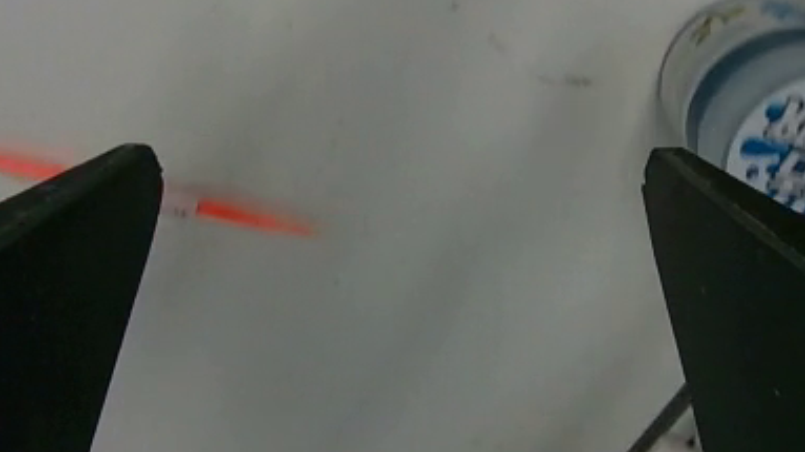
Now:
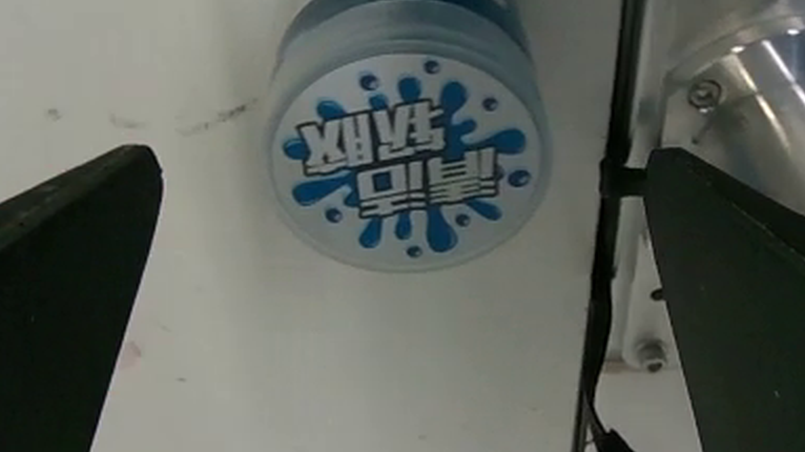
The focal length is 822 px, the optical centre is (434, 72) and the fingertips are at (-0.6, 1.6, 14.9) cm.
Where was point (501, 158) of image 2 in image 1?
out of view
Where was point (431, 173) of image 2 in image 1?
out of view
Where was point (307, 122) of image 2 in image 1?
[797, 97]
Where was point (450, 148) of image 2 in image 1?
out of view
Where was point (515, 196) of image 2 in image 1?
out of view
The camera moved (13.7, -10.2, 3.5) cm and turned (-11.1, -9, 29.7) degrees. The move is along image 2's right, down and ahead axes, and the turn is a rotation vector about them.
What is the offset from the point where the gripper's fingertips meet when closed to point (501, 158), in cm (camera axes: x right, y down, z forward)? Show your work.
Match in image 1: out of view, so can't triangulate
Depth by eye ≈ 17.0 cm
Right of the camera = (x - centre x) × depth / focal length = (501 - 434) × 17.0 / 822 = 1.4 cm
Down from the camera = (y - centre y) × depth / focal length = (158 - 72) × 17.0 / 822 = 1.8 cm
From the fingertips = (right, down, depth) - fingertips = (1.4, 1.8, 17.0) - (-0.6, 1.6, 14.9) = (2.0, 0.2, 2.1) cm
Between the fingers? maybe
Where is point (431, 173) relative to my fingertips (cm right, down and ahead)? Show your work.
Match in image 1: out of view, so can't triangulate
Depth by eye ≈ 17.2 cm
Right of the camera = (x - centre x) × depth / focal length = (431 - 434) × 17.2 / 822 = -0.1 cm
Down from the camera = (y - centre y) × depth / focal length = (173 - 72) × 17.2 / 822 = 2.1 cm
From the fingertips = (right, down, depth) - fingertips = (-0.1, 2.1, 17.2) - (-0.6, 1.6, 14.9) = (0.5, 0.5, 2.3) cm
Between the fingers? no
